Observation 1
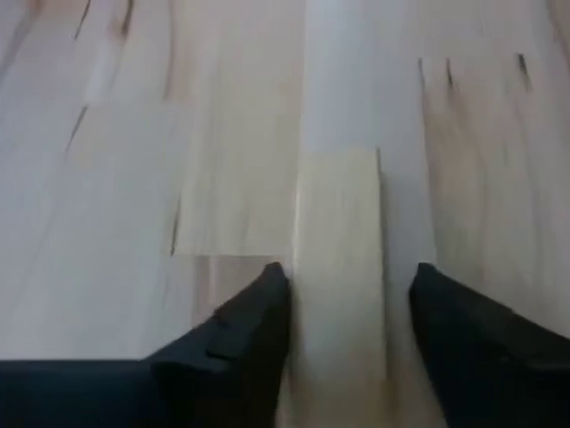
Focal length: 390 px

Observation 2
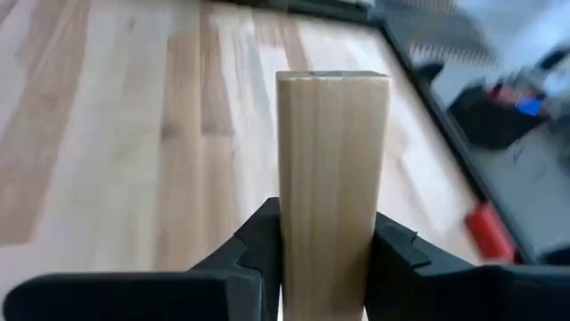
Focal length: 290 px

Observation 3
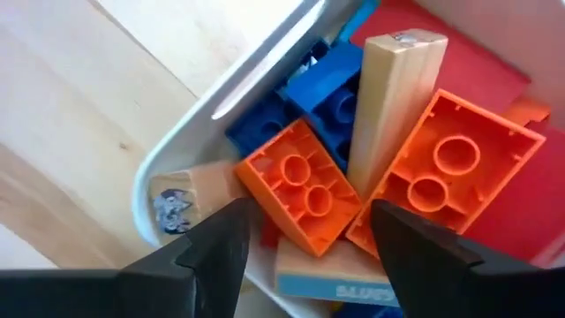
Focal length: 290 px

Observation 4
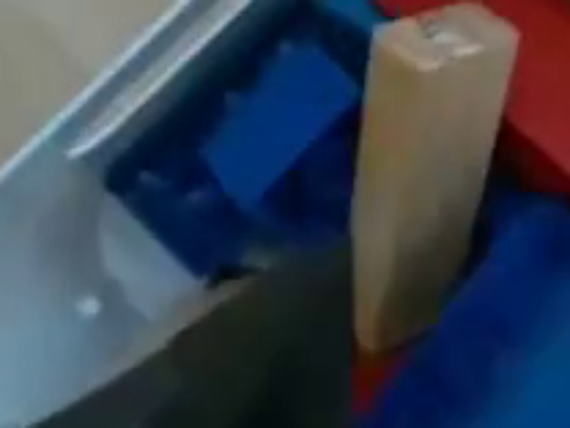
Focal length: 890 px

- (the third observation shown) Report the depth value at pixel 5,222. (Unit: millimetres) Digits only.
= 169
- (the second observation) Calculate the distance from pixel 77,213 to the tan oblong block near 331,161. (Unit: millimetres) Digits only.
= 260
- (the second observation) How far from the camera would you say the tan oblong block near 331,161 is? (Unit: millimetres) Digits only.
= 70
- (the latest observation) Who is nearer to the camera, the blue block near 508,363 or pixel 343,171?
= blue block near 508,363
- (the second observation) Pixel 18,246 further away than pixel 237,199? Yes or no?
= no
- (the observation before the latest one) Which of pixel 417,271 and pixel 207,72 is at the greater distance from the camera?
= pixel 207,72
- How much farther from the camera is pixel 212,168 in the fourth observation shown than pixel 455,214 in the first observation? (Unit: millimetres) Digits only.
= 70
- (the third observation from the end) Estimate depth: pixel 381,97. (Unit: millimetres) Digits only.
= 66
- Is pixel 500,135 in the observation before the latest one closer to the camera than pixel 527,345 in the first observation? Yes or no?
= no
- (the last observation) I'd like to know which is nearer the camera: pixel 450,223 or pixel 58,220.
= pixel 450,223
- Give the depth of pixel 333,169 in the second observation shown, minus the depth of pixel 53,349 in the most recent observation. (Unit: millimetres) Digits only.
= -129
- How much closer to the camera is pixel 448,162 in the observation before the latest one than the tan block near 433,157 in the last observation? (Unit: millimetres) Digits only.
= 53
